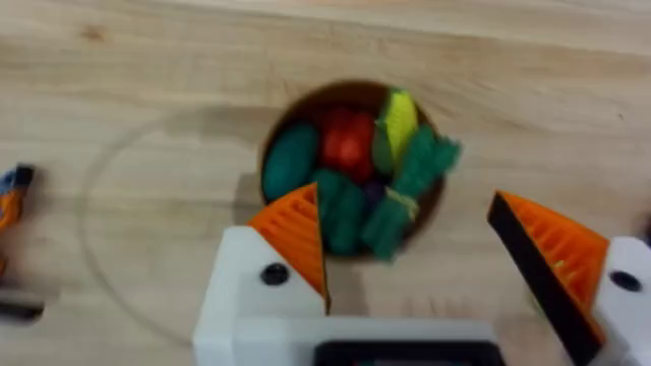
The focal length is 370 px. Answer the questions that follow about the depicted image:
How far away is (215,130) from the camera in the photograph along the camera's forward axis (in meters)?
0.348

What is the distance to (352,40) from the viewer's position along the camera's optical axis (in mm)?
363

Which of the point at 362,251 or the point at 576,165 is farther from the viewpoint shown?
the point at 576,165

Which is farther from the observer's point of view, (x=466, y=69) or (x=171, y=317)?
(x=466, y=69)

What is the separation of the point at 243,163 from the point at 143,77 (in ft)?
0.384

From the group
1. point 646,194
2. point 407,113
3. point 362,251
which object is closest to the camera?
point 407,113

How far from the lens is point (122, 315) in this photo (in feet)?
1.128

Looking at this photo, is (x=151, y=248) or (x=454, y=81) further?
(x=454, y=81)

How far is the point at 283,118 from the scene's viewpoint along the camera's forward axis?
27.2cm

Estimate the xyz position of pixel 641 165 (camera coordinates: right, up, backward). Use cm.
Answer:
(36.1, 2.4, -42.0)

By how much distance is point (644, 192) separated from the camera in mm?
422

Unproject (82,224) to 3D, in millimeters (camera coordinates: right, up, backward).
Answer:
(-217, -34, -335)

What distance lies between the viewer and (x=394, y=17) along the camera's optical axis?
14.51 inches

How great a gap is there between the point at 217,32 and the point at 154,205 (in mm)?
172

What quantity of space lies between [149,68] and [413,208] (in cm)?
26.5

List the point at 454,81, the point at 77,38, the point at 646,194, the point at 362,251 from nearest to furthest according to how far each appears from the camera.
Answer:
the point at 362,251
the point at 77,38
the point at 454,81
the point at 646,194

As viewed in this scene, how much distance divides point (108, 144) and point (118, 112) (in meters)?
0.031

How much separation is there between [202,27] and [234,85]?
0.193 feet

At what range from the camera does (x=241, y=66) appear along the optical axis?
349mm

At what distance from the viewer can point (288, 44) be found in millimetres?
354

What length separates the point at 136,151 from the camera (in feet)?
1.112

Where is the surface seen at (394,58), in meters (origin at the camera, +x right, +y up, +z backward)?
(0.072, 0.128, -0.371)

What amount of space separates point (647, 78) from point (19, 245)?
26.08 inches
